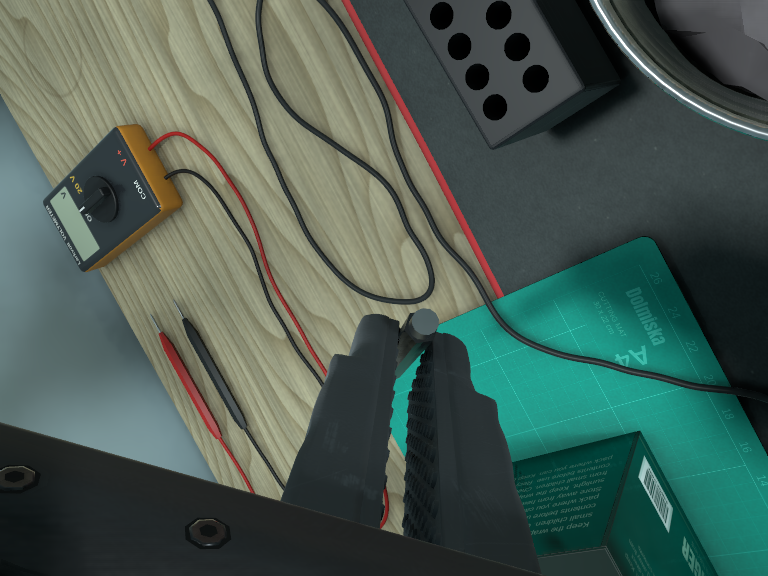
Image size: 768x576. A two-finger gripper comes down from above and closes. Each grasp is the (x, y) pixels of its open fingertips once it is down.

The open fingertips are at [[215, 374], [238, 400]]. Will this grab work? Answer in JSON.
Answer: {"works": false, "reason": "too_narrow"}

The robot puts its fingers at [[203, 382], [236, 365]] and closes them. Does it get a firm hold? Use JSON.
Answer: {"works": true}

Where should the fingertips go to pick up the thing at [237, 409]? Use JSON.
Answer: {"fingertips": [[202, 380], [239, 372]]}

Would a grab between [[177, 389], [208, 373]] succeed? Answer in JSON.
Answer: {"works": true}

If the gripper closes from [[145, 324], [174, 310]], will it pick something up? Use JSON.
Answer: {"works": false, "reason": "off_balance"}

